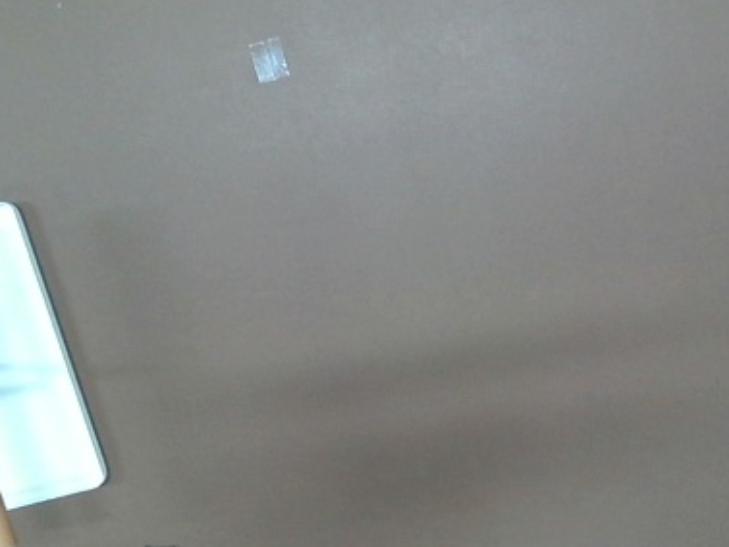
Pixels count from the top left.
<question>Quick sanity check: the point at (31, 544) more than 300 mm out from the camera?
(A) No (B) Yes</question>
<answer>B</answer>
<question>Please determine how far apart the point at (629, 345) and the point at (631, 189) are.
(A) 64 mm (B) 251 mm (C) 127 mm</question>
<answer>C</answer>
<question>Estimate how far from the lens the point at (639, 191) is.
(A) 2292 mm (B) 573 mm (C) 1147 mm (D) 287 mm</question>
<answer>B</answer>
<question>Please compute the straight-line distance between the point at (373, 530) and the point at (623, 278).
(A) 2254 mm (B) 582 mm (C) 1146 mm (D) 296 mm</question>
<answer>D</answer>
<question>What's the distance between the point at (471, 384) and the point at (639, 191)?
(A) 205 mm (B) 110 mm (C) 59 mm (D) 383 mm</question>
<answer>A</answer>
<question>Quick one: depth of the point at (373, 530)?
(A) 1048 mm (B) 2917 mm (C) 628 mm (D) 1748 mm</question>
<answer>C</answer>
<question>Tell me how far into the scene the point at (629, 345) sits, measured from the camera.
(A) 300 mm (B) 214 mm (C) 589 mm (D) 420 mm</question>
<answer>C</answer>
